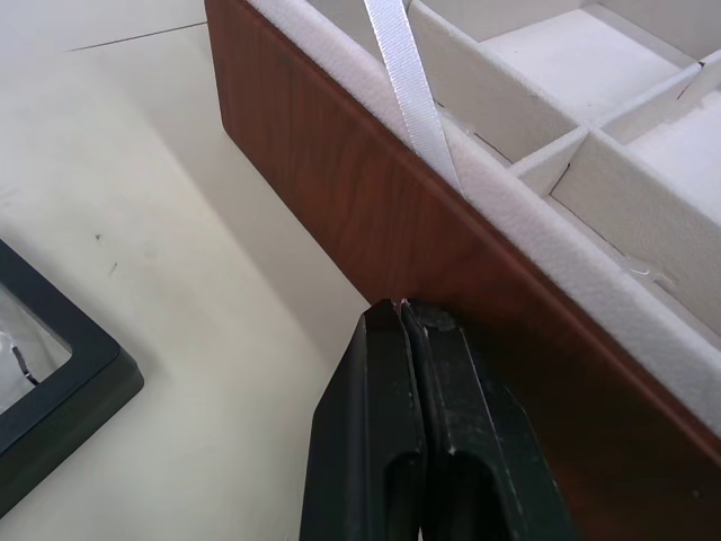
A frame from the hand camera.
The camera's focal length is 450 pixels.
1. State how much farther from the camera point (691, 116) is than point (585, 399). Measure in inches. Just the number.
4.9
2. what is distance of point (26, 328) to the camera
Measure in inches. Just the number.
4.1
3. How distant is point (585, 399) from point (482, 62)? Measure in inches. Just the number.
4.4
4. Say how much deeper point (482, 62) sits than point (74, 245). Measure in inches. Just the number.
0.8
5. Need the camera-distance difference: point (49, 445) minus point (601, 317). Measure in inches. Just the number.
0.9
